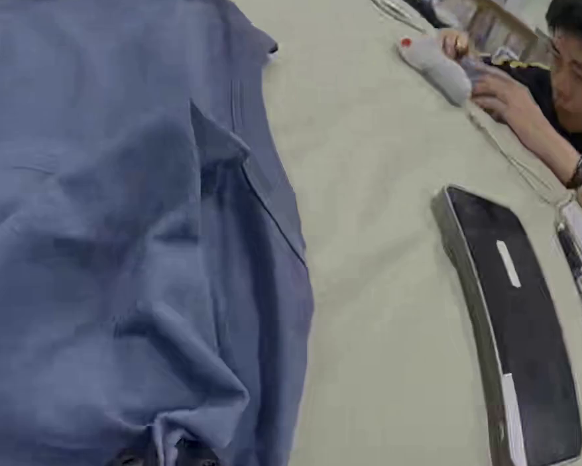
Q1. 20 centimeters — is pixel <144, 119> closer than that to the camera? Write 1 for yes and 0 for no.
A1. 1

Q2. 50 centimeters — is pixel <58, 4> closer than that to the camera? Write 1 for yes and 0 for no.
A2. 1

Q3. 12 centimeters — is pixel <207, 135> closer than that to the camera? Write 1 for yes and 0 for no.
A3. 0

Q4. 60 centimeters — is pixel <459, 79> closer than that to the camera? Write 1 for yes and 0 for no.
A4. 1

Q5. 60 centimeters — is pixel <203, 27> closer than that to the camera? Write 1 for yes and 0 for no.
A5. 1

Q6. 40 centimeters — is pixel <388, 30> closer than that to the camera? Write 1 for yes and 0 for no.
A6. 0

